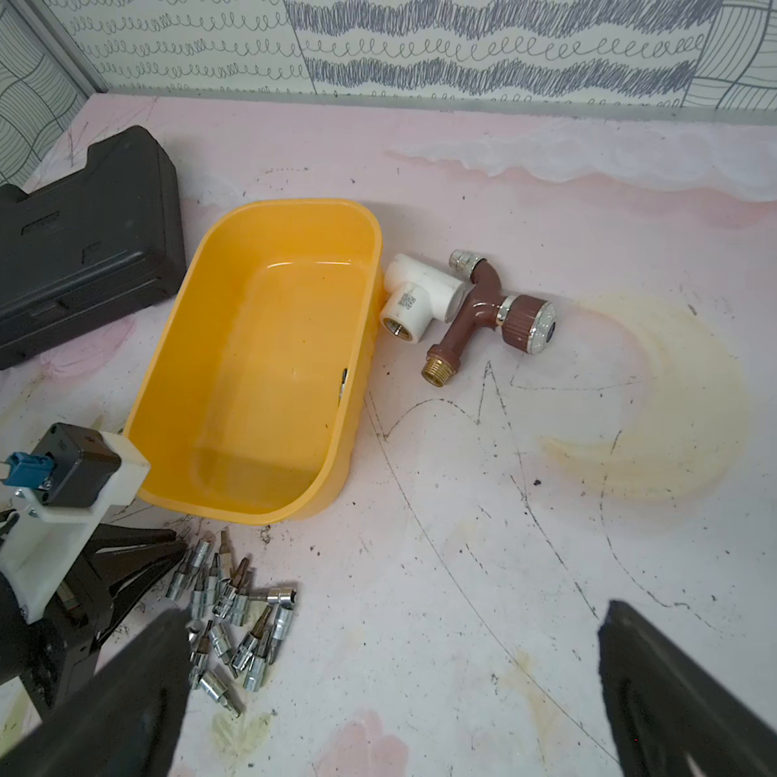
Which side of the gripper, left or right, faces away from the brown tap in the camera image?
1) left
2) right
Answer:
1)
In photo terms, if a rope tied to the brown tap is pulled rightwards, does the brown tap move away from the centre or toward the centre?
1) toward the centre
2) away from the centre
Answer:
2)
